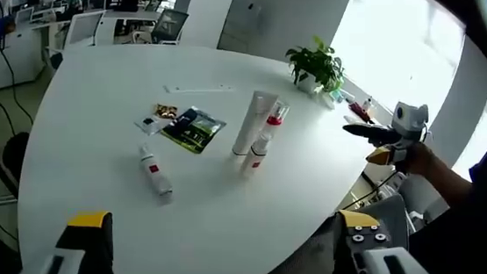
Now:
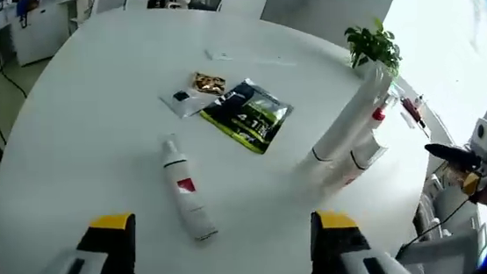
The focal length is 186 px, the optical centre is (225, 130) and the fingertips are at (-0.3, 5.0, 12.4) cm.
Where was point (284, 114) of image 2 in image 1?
[218, 128]
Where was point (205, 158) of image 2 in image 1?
[164, 158]
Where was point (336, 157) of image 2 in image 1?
[246, 151]
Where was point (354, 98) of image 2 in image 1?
[248, 113]
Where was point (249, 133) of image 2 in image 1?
[192, 142]
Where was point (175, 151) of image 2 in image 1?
[147, 152]
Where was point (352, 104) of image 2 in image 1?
[247, 117]
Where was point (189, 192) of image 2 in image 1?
[156, 172]
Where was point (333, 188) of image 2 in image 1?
[248, 170]
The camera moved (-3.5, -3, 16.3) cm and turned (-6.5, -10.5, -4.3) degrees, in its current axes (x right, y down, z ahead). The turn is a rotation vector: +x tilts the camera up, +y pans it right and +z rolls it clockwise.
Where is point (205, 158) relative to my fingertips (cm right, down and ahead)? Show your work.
Match in image 1: (164, 158)
Lens distortion: small
With the camera's turn undone = (164, 158) rotated by (6.5, 10.5, 4.3) degrees = (199, 133)
Disparity in y = 133 - 158 = -25 px
Pixels from centre = 133 - 130 = 3 px
Depth = (focal length * move down - pixels from centre * move ahead) / disparity = (186 * (-3) - 3 * 16.3) / (-25) = (-558 - 48.9) / (-25) = -606.9 / (-25) = 24.3 cm
Right of the camera = (x - centre x) * depth / focal length = (205 - 225) * 24.3 / 186 = -2.6 cm
Down from the camera = (y - centre y) * depth / focal length = (158 - 130) * 24.3 / 186 = 3.7 cm
Offset = (right, down, depth) - fingertips = (-2.6, 3.7, 24.3) - (-0.3, 5.0, 12.4) = (-2.3, -1.3, 11.9) cm
Between the fingers? no
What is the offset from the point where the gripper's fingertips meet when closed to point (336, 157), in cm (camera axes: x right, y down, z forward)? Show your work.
Match in image 1: (246, 151)
Lens distortion: too large to triangulate
Depth by eye ≈ 23.3 cm
Right of the camera ≈ 16.1 cm
Down from the camera ≈ 3.9 cm
Offset = (right, down, depth) - fingertips = (16.1, 3.9, 23.3) - (-0.3, 5.0, 12.4) = (16.4, -1.1, 10.9) cm
Between the fingers? no
